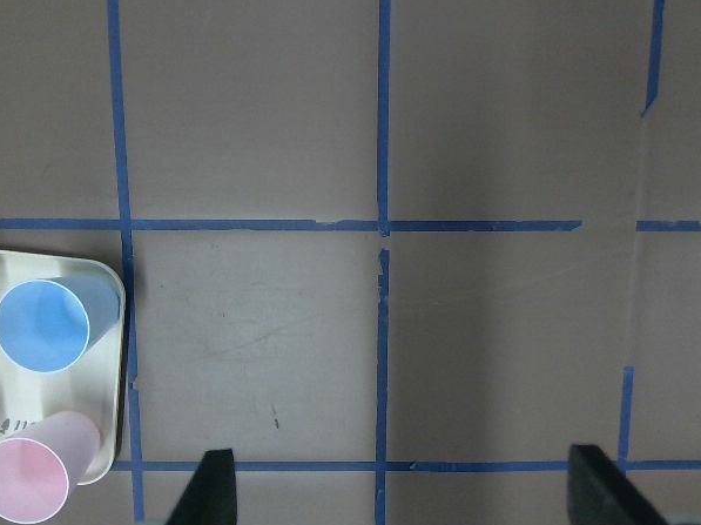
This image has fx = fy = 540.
Looking at this photo, what's the depth of pixel (537,332)? Answer in a sentence. Pixel (537,332) appears at a camera distance of 52.2 centimeters.
What depth would a depth sensor at the camera report for pixel (480,266)? Answer in a sentence. The scene depth at pixel (480,266) is 51.3 centimeters.
Is pixel (683,328) more distant from the camera than 40 centimeters? yes
Give the depth of pixel (102,24) relative to the camera. Answer in a sentence. The distance between the camera and pixel (102,24) comes out to 48.4 centimeters.
Tell me how far into the scene pixel (164,359) sits, measured from the camera. Answer in a sentence. Looking through the camera, pixel (164,359) is about 52.6 centimeters away.
Work out how far pixel (540,395) is from the camera's viewpoint. Answer in a sentence. The distance from the camera to pixel (540,395) is 53.0 centimeters.
Please tell me the depth of pixel (629,455) as seen from the camera. Answer in a sentence. Pixel (629,455) is at a depth of 53.8 centimeters.
